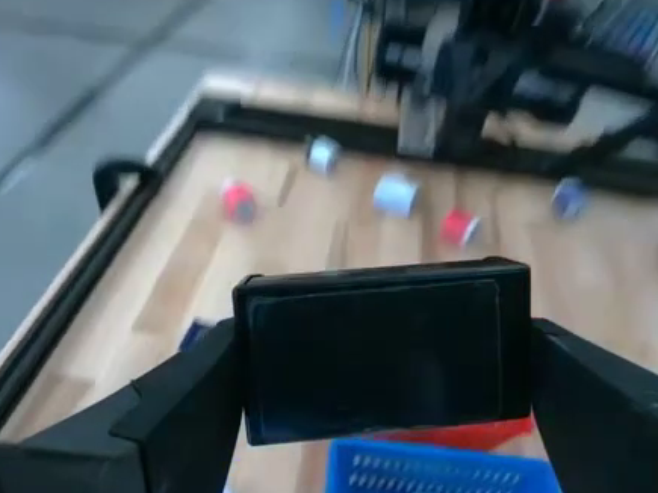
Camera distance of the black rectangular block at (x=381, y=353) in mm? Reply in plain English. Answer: 95 mm or so.
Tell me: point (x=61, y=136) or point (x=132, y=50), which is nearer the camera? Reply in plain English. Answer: Point (x=61, y=136), it seems.
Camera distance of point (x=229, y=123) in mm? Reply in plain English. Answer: Point (x=229, y=123) sits about 697 mm away.
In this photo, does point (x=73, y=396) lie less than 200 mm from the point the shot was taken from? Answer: no
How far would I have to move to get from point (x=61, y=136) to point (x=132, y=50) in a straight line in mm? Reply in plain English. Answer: About 874 mm apart.
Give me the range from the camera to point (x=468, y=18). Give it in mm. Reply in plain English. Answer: It's roughly 427 mm from the lens.
